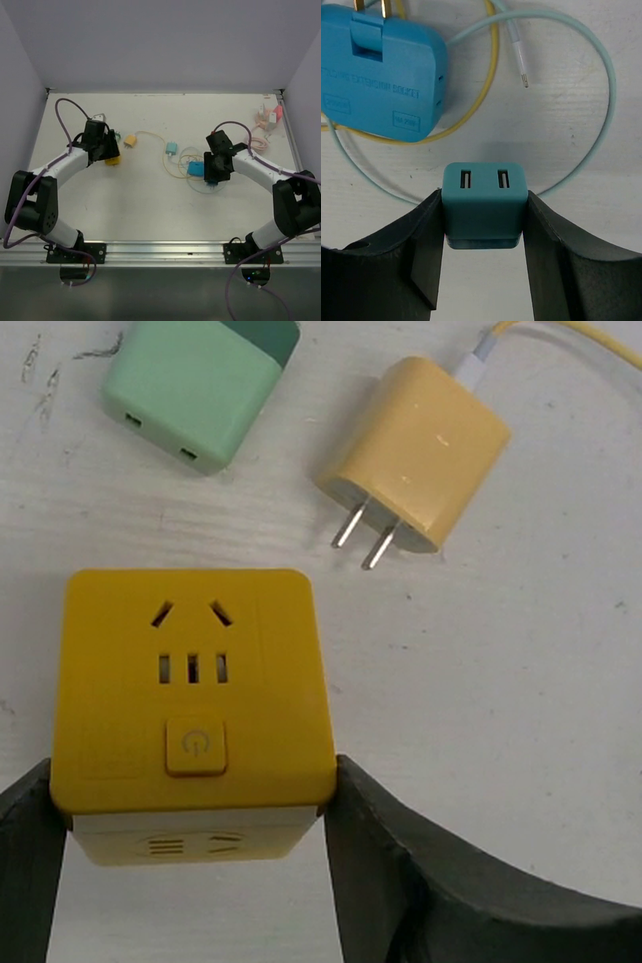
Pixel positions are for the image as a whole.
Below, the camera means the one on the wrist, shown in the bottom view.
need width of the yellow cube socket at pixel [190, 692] 5.7 centimetres
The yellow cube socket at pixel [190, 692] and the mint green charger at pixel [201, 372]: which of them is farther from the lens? The mint green charger
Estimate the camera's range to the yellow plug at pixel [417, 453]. 18.0 centimetres
